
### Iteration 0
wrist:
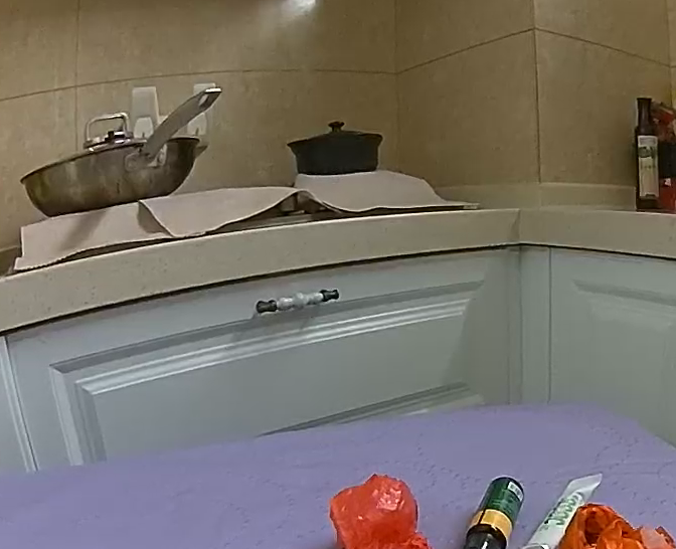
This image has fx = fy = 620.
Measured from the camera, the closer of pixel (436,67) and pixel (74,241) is pixel (74,241).

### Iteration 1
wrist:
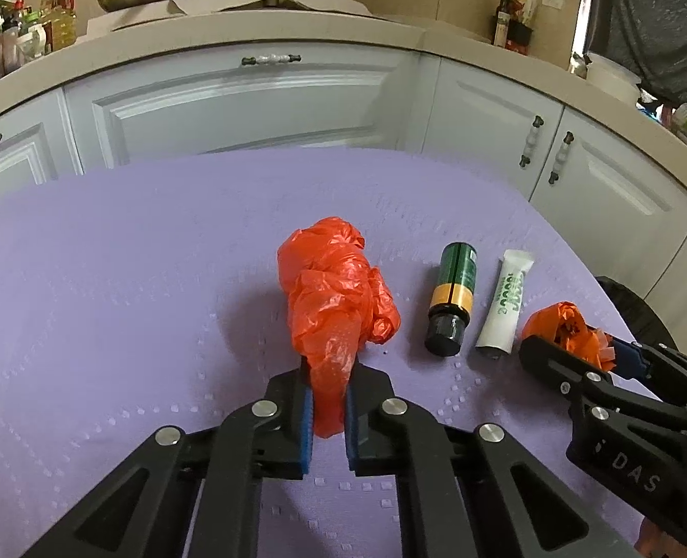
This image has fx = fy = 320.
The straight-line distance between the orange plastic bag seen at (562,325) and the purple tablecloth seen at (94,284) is 0.271 m.

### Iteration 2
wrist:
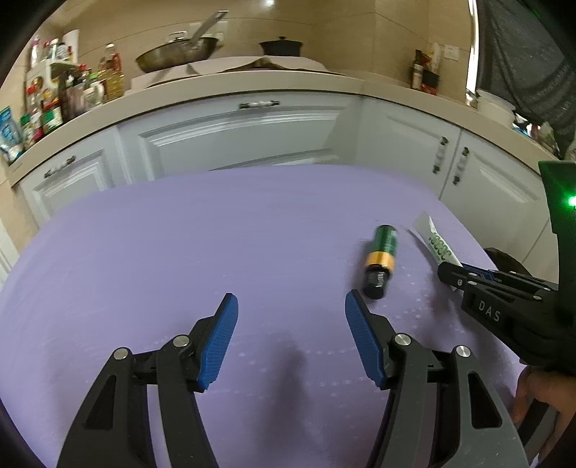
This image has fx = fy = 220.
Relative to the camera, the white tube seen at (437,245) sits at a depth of 0.180 m.
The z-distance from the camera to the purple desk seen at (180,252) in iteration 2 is 0.193 m.
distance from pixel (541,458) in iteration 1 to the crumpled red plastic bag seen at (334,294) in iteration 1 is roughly 0.132 m

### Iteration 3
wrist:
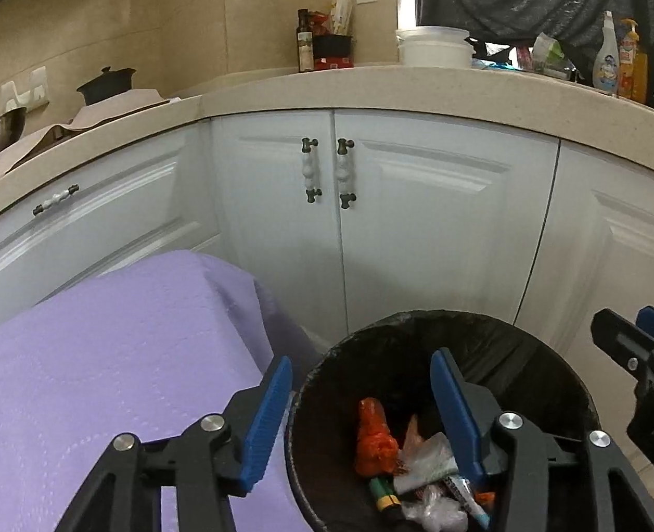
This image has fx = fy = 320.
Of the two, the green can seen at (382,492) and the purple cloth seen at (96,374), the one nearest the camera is the purple cloth.
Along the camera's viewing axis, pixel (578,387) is 0.206 m out.
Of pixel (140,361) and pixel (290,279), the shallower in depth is pixel (140,361).
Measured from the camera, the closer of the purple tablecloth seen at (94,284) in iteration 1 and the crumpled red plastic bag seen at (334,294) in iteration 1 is the crumpled red plastic bag.
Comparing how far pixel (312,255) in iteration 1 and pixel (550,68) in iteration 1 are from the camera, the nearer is pixel (312,255) in iteration 1.
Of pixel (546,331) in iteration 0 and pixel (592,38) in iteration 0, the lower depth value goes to pixel (546,331) in iteration 0.
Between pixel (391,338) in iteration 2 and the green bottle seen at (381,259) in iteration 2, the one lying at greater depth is the green bottle seen at (381,259) in iteration 2.
